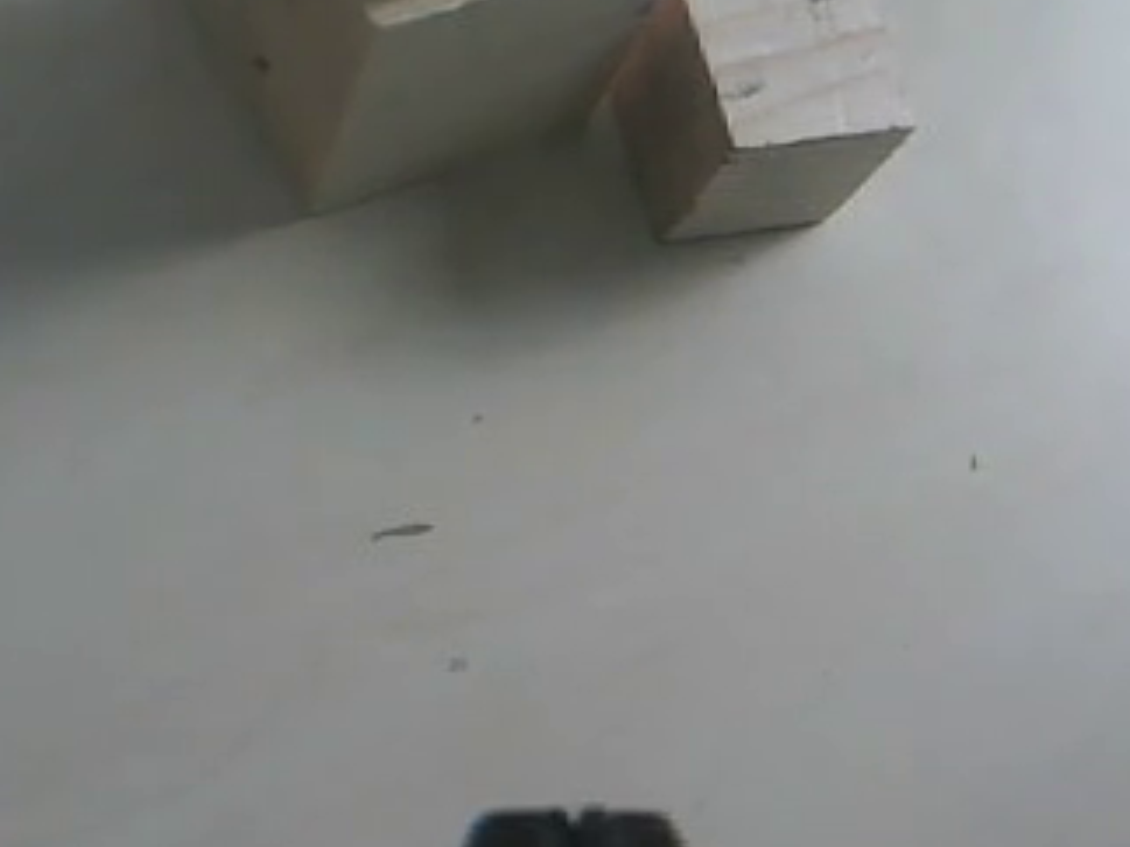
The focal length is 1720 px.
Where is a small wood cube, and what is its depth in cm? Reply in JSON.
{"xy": [760, 89], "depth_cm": 39.1}
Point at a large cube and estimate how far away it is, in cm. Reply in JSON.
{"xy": [386, 71], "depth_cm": 34.9}
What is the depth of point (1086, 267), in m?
0.46
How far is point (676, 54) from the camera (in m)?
0.40
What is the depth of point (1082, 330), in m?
0.46
